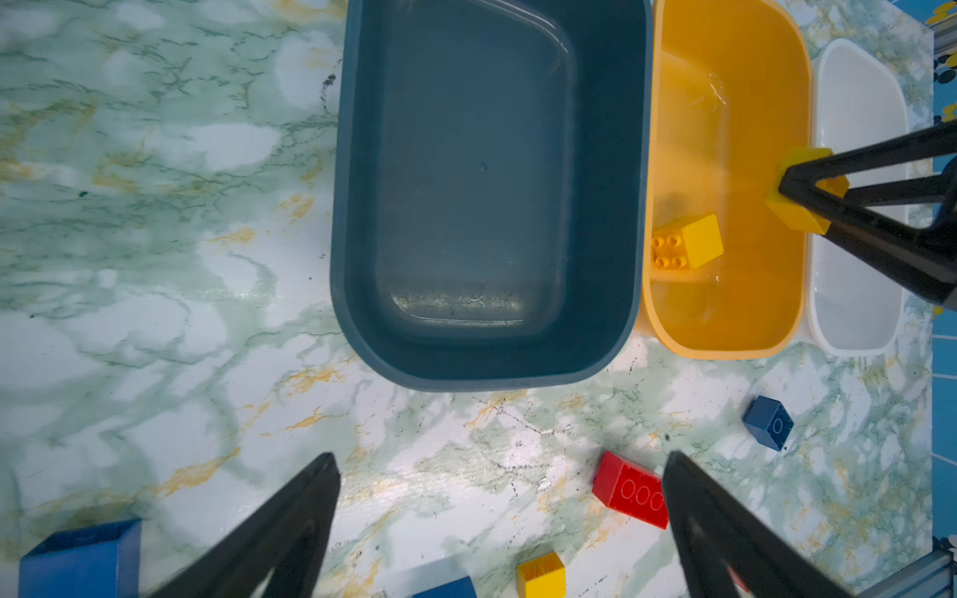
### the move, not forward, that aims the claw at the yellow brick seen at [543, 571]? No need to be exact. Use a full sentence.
To line the gripper up with the yellow brick seen at [543, 571], it should move 0.03 meters right and 0.19 meters down.

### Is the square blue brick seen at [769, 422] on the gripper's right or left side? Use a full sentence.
Compared with the jaws, the square blue brick seen at [769, 422] is off to the right.

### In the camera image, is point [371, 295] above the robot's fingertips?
Yes.

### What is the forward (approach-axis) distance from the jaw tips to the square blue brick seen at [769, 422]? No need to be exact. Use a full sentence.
Looking down the gripper's axis, the fingertips are behind the square blue brick seen at [769, 422] by 0.16 meters.

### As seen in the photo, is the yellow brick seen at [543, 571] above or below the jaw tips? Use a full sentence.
The yellow brick seen at [543, 571] appears below the jaw tips in the photo.

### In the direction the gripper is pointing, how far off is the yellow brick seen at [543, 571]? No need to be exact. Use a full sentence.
Measured along the approach axis, the fingertips are short of the yellow brick seen at [543, 571] by 0.06 meters.

